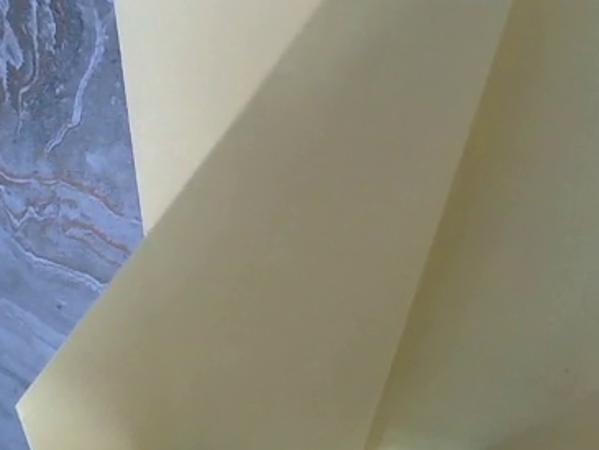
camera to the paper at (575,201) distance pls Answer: approx. 75 mm
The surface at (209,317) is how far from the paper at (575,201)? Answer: approx. 61 mm
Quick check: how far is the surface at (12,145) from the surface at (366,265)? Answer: approx. 85 mm
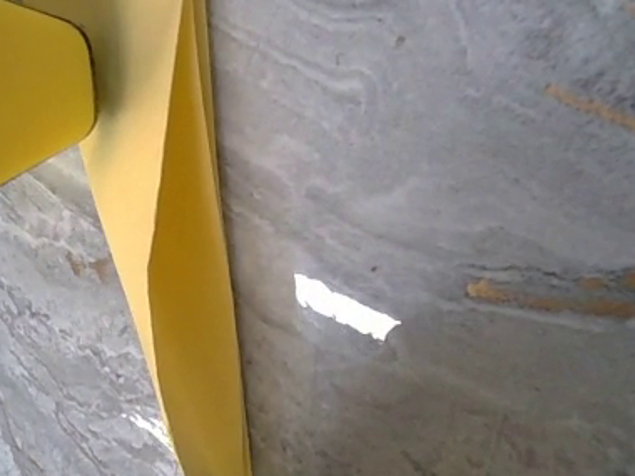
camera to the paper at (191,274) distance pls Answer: approx. 92 mm
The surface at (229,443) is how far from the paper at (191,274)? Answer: approx. 27 mm
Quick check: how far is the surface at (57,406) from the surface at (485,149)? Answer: approx. 102 mm
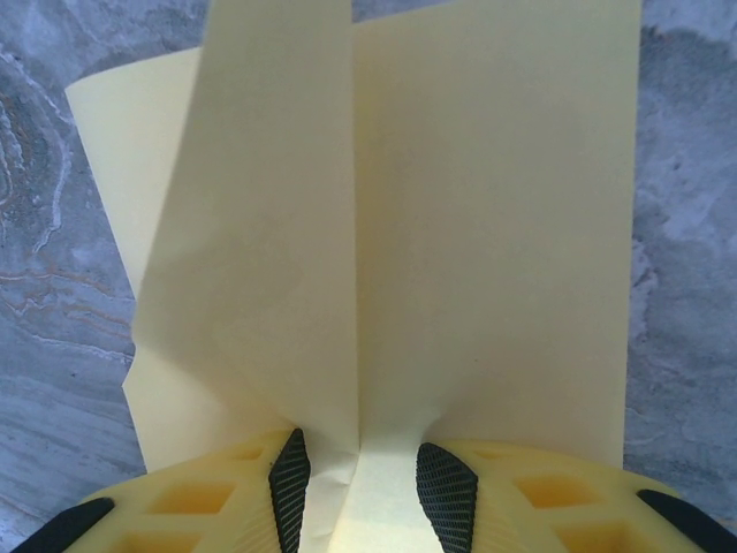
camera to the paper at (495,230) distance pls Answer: approx. 70 mm
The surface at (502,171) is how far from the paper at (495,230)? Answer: approx. 9 mm
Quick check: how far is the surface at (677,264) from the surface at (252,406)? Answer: approx. 84 mm
